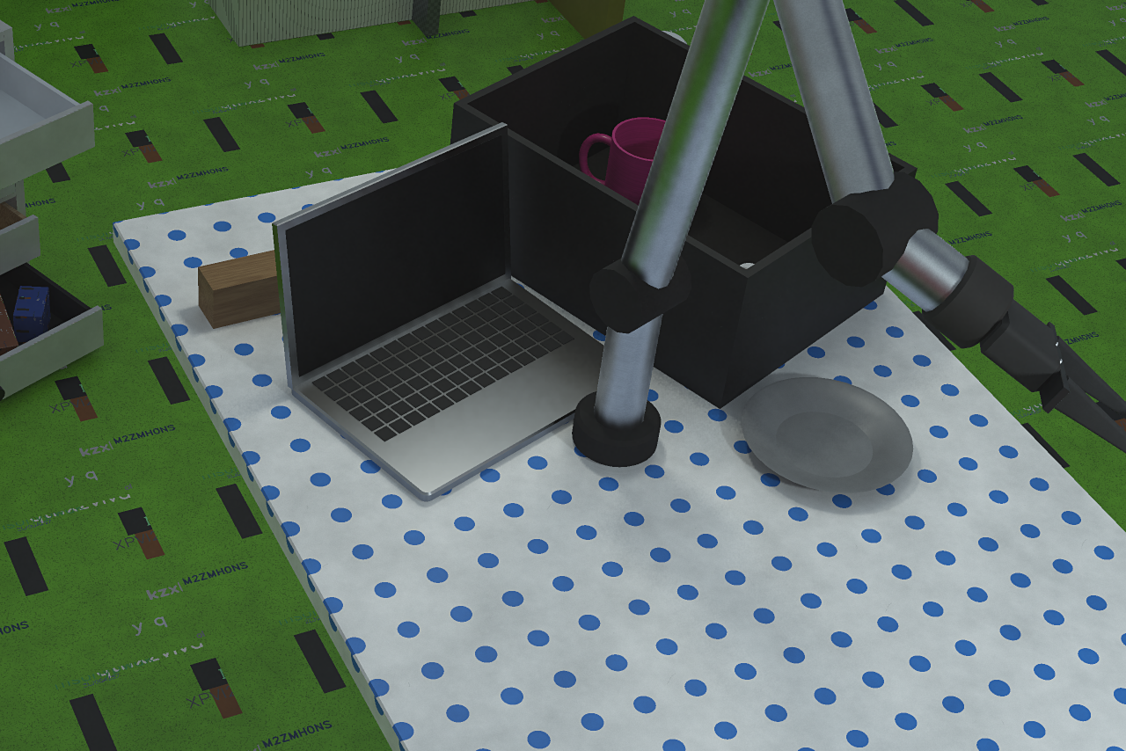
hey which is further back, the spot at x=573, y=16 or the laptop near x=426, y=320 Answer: The spot at x=573, y=16
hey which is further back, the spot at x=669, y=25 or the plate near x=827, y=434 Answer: The spot at x=669, y=25
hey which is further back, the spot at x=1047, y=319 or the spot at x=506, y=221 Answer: The spot at x=1047, y=319
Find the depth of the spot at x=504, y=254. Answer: 2.15 m
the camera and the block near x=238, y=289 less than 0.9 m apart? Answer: No
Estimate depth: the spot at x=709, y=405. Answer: 2.06 m
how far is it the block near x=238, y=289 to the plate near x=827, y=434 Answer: 0.62 m
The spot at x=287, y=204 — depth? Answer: 2.25 m
